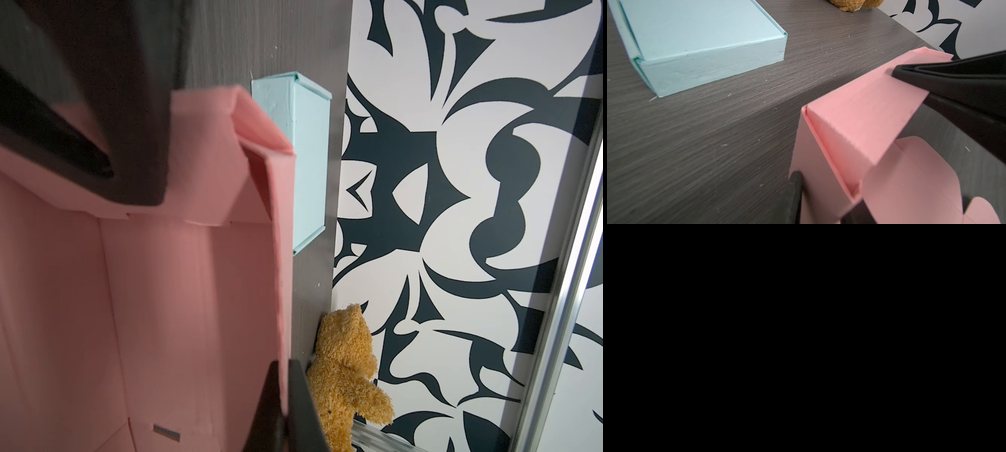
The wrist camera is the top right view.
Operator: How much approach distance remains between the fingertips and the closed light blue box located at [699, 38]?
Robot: approx. 108 millimetres
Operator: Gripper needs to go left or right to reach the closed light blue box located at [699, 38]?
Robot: left
